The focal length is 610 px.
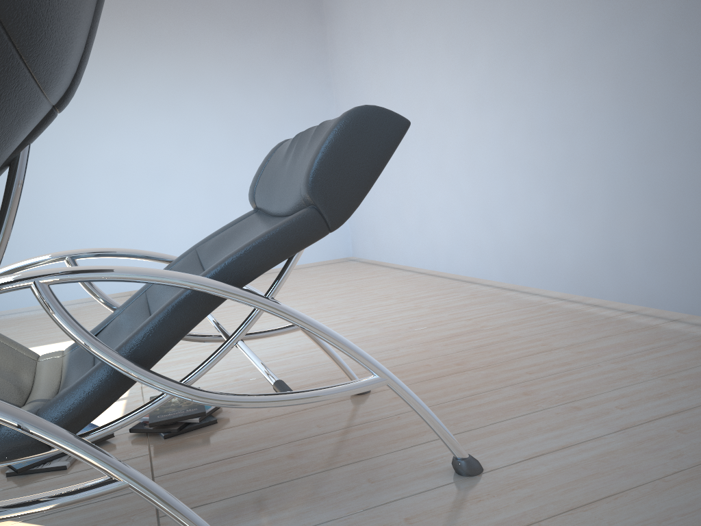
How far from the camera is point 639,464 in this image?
151cm

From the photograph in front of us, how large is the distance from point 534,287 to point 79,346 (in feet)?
8.88

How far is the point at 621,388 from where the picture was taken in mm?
2026

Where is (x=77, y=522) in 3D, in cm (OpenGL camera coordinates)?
(-69, -66, -154)

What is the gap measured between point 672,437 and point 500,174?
96.6 inches

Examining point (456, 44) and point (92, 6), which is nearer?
point (92, 6)

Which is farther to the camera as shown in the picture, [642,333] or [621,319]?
[621,319]

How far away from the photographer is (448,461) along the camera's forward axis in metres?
1.64

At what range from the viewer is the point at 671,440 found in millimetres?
1622

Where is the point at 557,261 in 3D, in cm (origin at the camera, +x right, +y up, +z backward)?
(118, 1, -347)

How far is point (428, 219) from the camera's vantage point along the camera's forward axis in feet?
15.9

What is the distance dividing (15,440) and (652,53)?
279 centimetres

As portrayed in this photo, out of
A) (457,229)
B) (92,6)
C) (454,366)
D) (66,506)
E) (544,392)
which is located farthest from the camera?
(457,229)

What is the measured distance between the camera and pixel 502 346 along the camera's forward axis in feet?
8.80

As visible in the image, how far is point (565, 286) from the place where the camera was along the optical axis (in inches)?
136

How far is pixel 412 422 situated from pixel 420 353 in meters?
0.79

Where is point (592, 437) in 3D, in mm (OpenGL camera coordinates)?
(674, -486, -1692)

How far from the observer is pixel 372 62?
17.7ft

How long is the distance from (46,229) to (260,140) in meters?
2.18

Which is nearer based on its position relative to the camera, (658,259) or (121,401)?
(121,401)

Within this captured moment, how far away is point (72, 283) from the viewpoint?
5654 mm

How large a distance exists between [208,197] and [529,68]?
3578 mm

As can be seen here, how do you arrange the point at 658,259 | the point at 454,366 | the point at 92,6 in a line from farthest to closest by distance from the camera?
the point at 658,259 > the point at 454,366 > the point at 92,6
